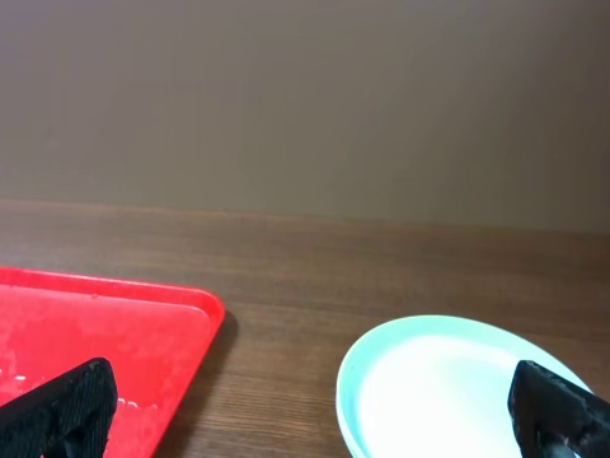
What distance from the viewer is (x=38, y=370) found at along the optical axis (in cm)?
33.6

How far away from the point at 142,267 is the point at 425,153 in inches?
15.76

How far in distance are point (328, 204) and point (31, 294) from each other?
1.277 feet

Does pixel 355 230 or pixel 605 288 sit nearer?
pixel 605 288

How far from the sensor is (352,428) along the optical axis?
27.4 centimetres

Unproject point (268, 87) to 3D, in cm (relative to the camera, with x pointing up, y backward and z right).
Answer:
(19.3, -56.0, -4.9)

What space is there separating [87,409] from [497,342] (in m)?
0.340

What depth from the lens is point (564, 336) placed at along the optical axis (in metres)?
0.389

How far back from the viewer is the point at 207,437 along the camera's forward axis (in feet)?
0.940

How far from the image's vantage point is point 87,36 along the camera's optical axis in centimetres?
55.6

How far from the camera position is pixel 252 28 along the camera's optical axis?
53.1 centimetres

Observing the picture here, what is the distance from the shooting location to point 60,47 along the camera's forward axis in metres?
0.566

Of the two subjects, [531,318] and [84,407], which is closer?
[84,407]

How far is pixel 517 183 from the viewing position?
1.911 ft

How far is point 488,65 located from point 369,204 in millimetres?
242

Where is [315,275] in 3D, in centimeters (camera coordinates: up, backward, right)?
(-5.4, -47.9, 1.3)

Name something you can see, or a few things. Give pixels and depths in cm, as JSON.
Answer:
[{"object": "plates", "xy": [456, 395], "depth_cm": 31.5}]

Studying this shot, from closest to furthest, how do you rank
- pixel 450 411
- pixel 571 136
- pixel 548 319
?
pixel 450 411, pixel 548 319, pixel 571 136
